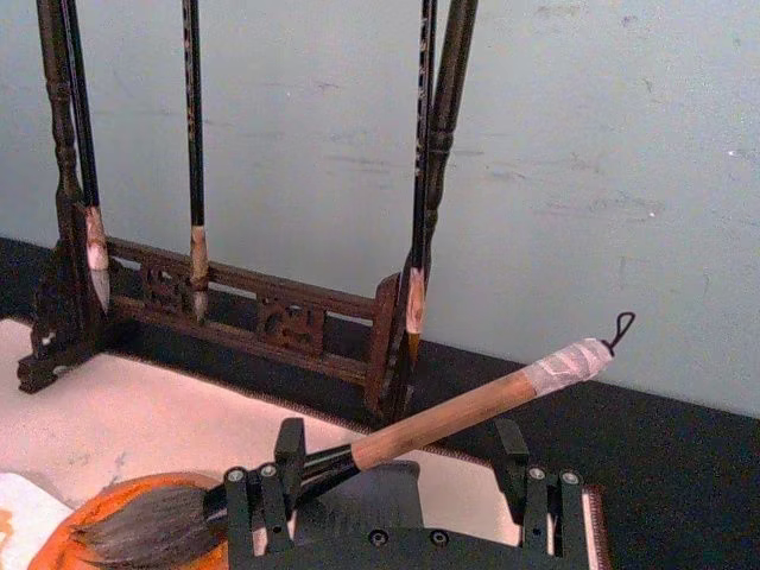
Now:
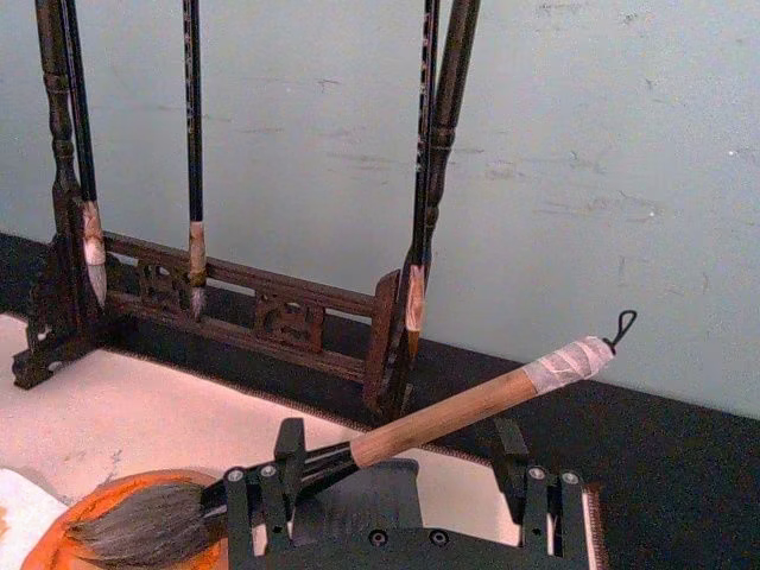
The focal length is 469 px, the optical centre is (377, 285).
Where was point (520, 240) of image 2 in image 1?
[520, 241]
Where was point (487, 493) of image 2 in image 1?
[487, 493]
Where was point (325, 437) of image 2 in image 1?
[327, 439]
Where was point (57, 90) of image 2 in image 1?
[60, 97]
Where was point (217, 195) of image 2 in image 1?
[219, 199]
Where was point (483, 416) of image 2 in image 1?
[484, 417]
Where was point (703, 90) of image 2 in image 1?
[701, 91]
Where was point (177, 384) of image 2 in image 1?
[180, 387]
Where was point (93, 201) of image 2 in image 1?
[95, 206]
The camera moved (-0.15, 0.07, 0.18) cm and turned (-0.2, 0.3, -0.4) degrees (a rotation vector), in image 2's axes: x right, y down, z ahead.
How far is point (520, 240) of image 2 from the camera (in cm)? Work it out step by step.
Match in image 1: (520, 241)
Lens distortion: small
Without the rotation = (520, 241) rotated by (0.2, -0.3, 0.4) degrees = (518, 240)
Disparity in x = 518 - 520 = -2 px, too small to triangulate
Depth ≈ 40.1 cm
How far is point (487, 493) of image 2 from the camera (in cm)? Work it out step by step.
Match in image 1: (487, 493)
Lens distortion: small
Without the rotation = (487, 493) rotated by (0.2, -0.3, 0.4) degrees = (483, 492)
Disparity in x = 483 - 487 = -4 px, too small to triangulate
Depth ≈ 28.5 cm
